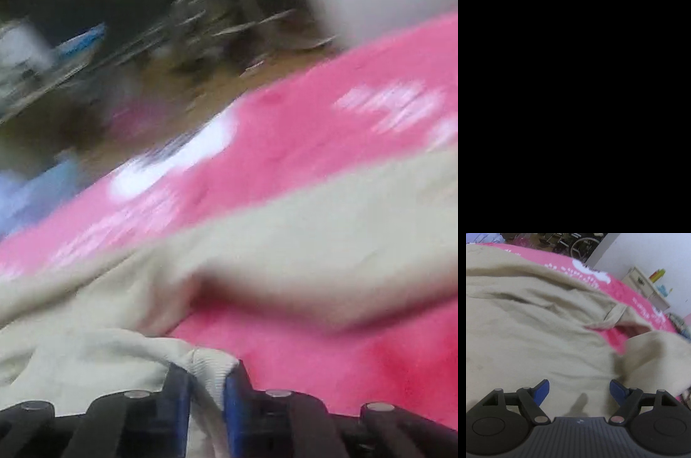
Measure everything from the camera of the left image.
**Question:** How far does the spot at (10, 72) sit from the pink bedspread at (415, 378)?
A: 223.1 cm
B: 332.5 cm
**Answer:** A

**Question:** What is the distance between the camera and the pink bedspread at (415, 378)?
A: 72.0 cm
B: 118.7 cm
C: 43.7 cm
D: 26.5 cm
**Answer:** D

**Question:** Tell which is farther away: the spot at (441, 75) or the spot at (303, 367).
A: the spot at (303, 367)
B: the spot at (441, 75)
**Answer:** B

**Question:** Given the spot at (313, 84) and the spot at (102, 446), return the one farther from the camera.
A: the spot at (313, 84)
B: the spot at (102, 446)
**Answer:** A

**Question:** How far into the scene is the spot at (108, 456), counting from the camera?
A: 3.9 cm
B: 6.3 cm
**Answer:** B

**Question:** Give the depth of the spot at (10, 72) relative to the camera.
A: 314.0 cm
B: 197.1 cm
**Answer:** B

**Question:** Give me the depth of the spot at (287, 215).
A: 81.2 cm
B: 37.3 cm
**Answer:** B

